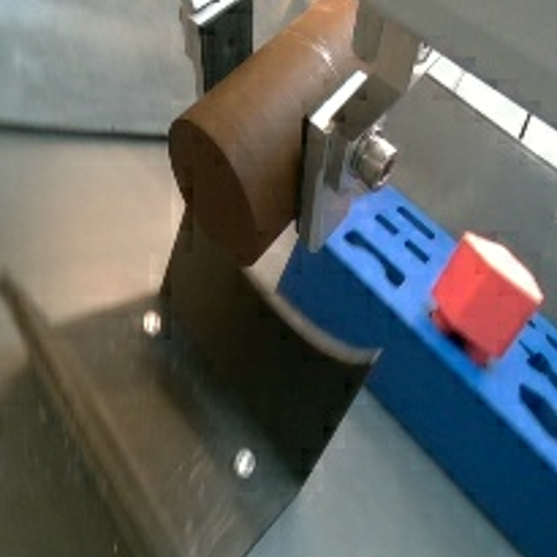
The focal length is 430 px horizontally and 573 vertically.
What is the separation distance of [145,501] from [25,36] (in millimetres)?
282

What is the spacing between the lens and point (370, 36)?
0.334 feet

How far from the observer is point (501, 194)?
21.28 inches

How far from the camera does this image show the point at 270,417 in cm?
22.1

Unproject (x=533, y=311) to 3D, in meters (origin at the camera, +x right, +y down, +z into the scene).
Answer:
(0.161, 0.015, 0.278)

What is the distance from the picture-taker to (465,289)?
11.41 inches

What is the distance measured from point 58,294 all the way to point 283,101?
0.557 feet

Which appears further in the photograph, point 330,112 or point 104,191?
point 104,191

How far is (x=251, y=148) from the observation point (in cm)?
10.9

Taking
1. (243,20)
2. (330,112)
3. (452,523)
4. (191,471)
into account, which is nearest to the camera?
(330,112)

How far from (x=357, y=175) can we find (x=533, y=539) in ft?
0.833

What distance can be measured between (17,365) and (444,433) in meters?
0.255

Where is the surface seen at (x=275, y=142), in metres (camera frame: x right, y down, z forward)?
(-0.001, -0.027, 0.112)

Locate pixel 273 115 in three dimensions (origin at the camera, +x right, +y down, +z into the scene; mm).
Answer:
(-2, -33, 112)

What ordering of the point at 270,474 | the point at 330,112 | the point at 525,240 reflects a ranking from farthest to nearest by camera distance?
the point at 525,240
the point at 270,474
the point at 330,112

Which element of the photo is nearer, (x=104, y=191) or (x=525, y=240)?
(x=104, y=191)

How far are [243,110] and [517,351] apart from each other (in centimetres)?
32.8

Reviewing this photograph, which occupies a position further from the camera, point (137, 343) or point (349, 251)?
point (349, 251)

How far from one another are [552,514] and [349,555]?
5.46 inches

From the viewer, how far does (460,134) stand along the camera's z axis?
1.837 feet

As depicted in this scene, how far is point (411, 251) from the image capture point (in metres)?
0.407

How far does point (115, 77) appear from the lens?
36.4 centimetres

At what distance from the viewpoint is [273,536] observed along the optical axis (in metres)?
0.200
